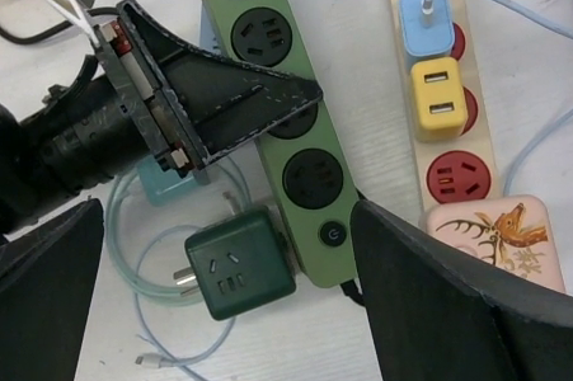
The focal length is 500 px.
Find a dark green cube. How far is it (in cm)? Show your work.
Pixel: (239, 264)
Edges: (221, 222), (259, 306)
Size in the image = √((259 − 221)² + (306 − 222)²) = 92 px
True size ≈ 5.7 cm
Distance from the camera = focal length × true size / size in the image = 500 × 5.7 / 92 = 31.0 cm
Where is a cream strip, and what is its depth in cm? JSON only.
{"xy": [442, 146], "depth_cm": 31.5}
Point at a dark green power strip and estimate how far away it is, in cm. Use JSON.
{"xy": [259, 57], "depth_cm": 29.2}
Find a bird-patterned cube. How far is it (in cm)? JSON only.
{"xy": [488, 235], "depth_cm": 24.6}
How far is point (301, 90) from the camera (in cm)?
28.6
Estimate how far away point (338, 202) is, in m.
0.295
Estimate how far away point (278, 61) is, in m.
0.292
